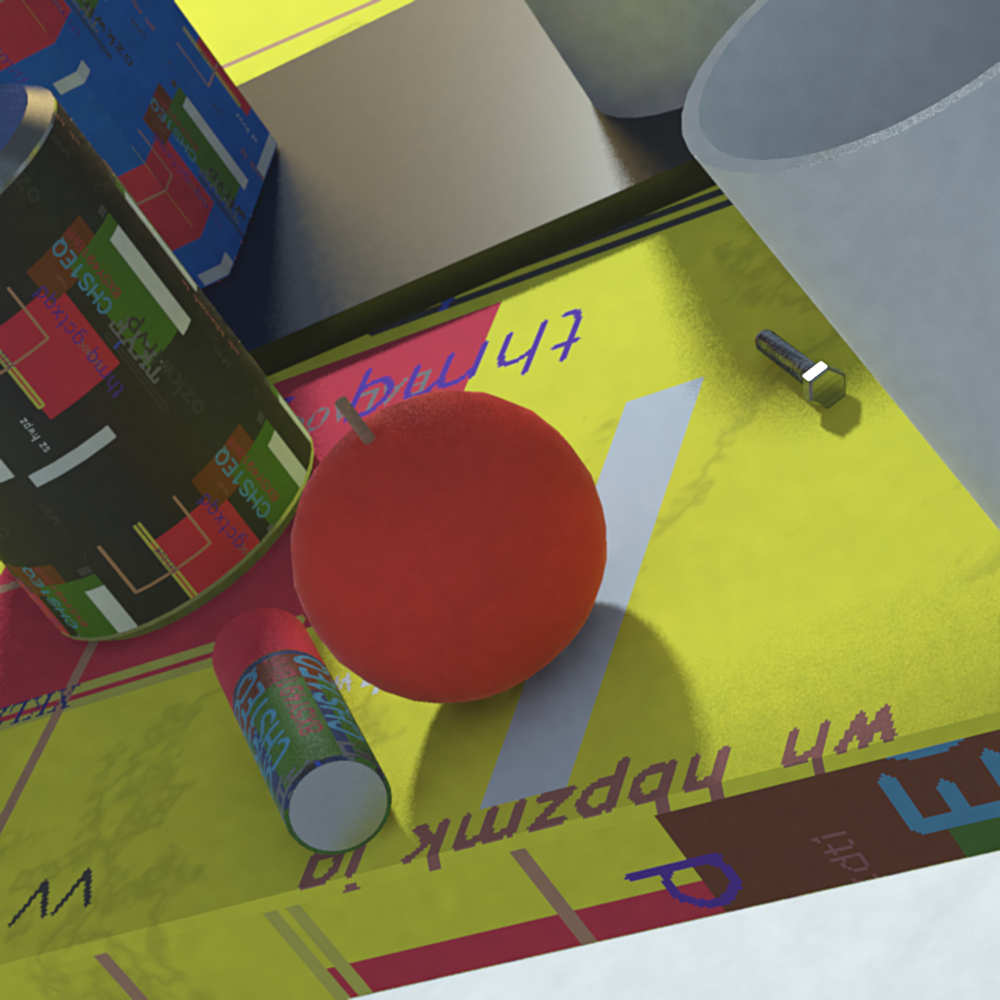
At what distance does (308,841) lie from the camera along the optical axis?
597 mm

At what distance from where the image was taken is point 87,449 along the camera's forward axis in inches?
27.05

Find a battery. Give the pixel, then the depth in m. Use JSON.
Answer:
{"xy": [301, 732], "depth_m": 0.603}

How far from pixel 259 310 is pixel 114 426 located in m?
0.12

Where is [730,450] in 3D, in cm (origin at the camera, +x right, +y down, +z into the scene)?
(4.6, -1.0, 63.7)

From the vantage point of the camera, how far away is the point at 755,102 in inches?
19.93

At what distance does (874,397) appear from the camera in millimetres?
622

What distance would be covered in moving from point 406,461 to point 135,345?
0.12m

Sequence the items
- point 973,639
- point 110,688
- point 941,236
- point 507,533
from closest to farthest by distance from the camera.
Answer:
point 941,236 → point 973,639 → point 507,533 → point 110,688

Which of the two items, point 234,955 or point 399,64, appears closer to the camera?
point 234,955

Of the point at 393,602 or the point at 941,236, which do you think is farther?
the point at 393,602

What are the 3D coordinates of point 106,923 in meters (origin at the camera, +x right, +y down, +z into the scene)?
(-0.078, 0.084, 0.632)

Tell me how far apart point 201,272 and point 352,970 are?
267mm

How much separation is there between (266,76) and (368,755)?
0.38 metres

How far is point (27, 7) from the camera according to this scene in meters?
0.79

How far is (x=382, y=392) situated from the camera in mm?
745

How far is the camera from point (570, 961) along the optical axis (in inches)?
81.61

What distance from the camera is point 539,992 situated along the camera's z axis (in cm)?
206.6
